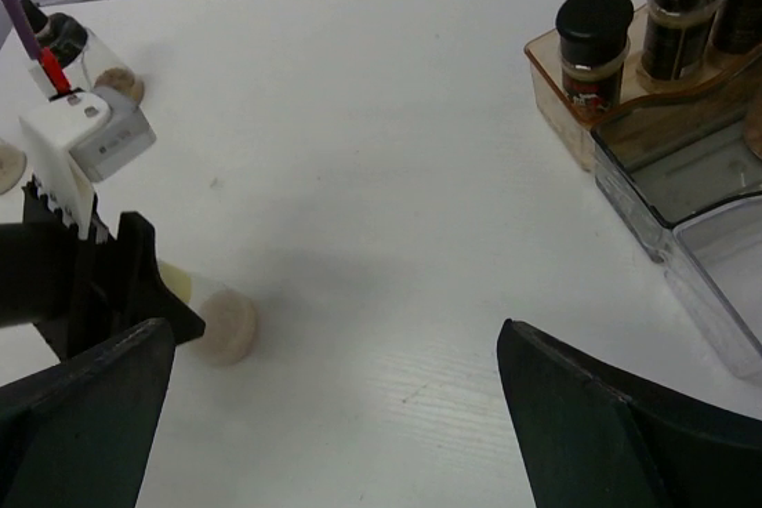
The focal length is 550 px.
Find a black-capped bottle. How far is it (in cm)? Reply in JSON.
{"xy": [592, 21], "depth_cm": 30.4}
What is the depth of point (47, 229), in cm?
29.2
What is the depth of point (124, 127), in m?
0.26
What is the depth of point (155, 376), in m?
0.14
